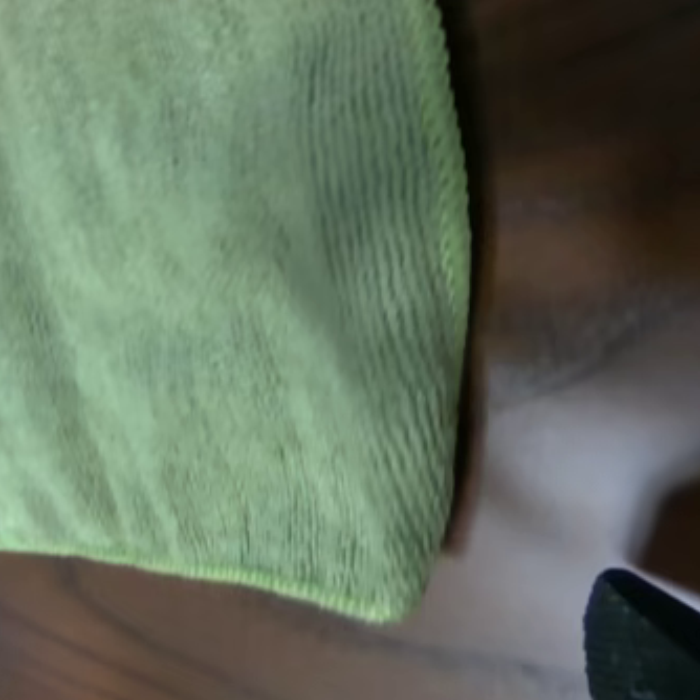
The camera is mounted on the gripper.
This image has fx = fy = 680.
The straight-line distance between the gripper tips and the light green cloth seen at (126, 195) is 3.9 inches.
